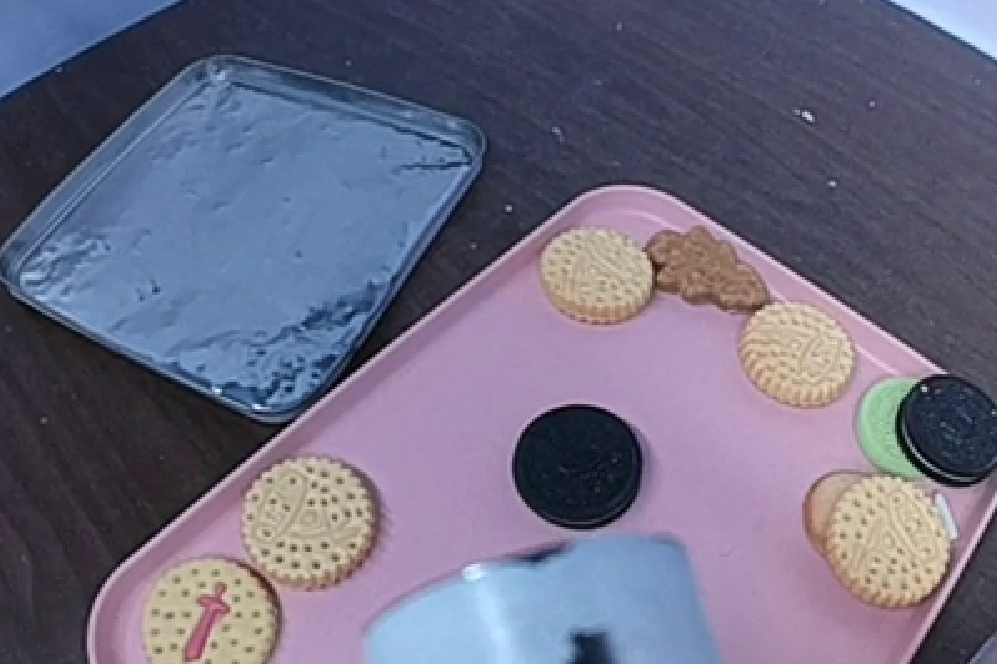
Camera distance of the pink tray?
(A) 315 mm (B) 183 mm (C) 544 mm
A
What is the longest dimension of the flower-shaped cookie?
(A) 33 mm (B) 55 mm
B
